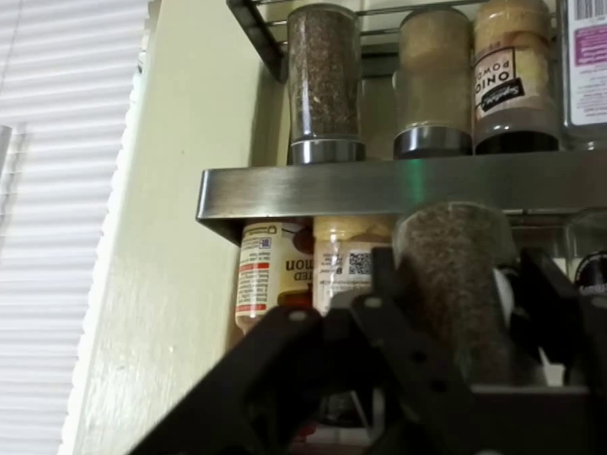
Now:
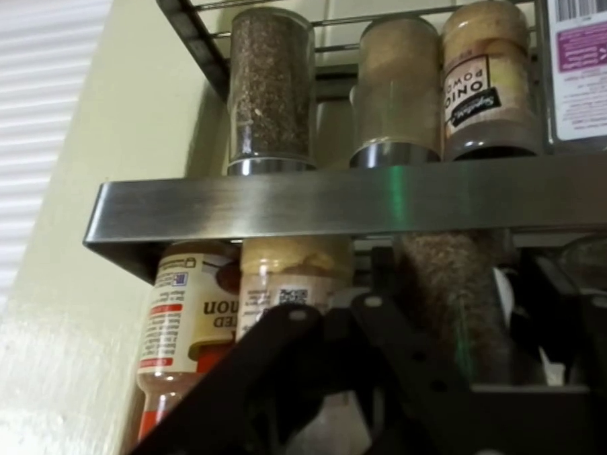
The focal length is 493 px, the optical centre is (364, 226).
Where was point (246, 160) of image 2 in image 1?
[306, 142]
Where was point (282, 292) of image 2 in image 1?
[351, 255]
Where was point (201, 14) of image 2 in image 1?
[260, 7]
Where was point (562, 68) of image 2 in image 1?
[578, 62]
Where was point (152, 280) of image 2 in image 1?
[238, 242]
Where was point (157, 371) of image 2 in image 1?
[252, 314]
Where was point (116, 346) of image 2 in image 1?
[209, 293]
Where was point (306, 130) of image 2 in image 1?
[355, 112]
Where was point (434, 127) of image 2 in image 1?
[466, 109]
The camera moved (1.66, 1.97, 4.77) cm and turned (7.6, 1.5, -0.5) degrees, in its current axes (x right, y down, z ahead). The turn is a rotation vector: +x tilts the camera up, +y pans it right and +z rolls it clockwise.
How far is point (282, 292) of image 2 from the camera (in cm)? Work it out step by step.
In image 1: (351, 255)
Lens distortion: small
Corrected for the turn = (351, 255) rotated by (-7.6, -1.5, 0.5) degrees = (337, 321)
Shift in x = 337 − 282 = 55 px
Pixels from centre = 337 − 364 = -27 px
Depth = (focal length × move right − pixels from centre × move ahead) / shift = (493 × 1.66 − (-27) × 4.77) / 55 = (818.38 − (-128.79)) / 55 = 947.17 / 55 = 17.2 cm
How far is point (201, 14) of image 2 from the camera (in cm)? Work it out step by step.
In image 1: (260, 7)
Lens distortion: small
Corrected for the turn = (260, 7) rotated by (-7.6, -1.5, 0.5) degrees = (253, 79)
Shift in y = 79 − 14 = 65 px
Pixels from centre = 79 − 226 = -147 px
Depth = (focal length × move down − pixels from centre × move ahead) / shift = (493 × 1.97 − (-147) × 4.77) / 65 = (971.21 − (-701.19)) / 65 = 1672.4 / 65 = 25.7 cm
